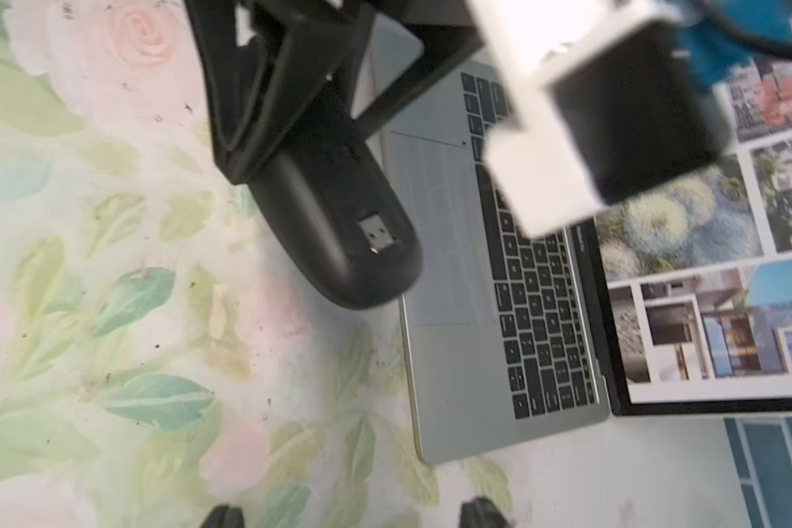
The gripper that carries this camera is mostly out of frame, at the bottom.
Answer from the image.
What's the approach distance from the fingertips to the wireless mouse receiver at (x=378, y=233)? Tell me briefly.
The wireless mouse receiver at (x=378, y=233) is 10.9 cm ahead.
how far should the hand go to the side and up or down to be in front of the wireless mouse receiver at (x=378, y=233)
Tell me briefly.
About 1.4 cm right and 0.8 cm up.
